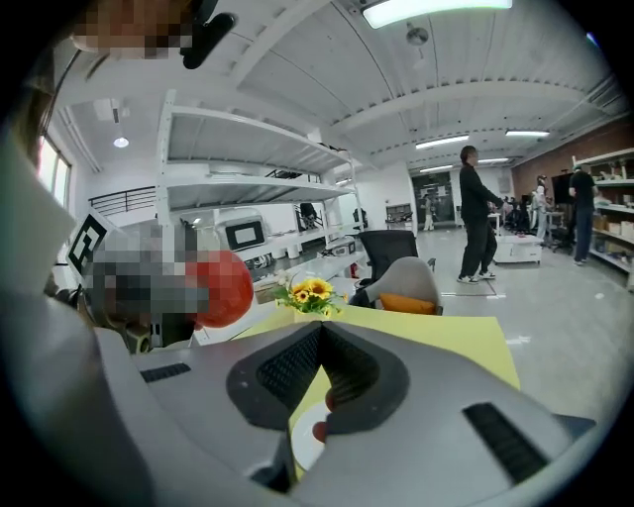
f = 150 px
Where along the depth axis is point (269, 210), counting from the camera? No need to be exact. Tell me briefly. Approximately 4.0 metres.
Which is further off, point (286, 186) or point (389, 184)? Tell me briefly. The more distant is point (389, 184).
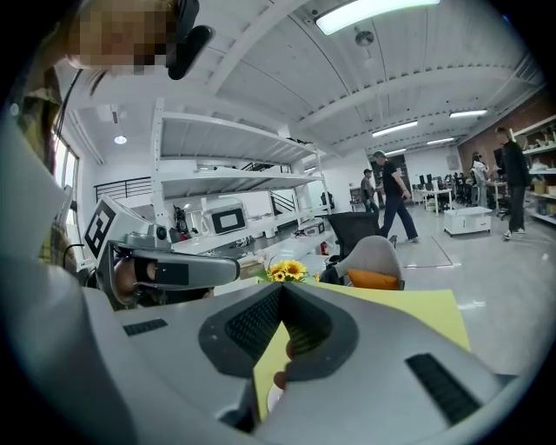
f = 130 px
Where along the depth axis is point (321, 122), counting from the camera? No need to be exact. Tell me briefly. Approximately 2.6 metres.
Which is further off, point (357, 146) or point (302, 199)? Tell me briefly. The more distant is point (357, 146).
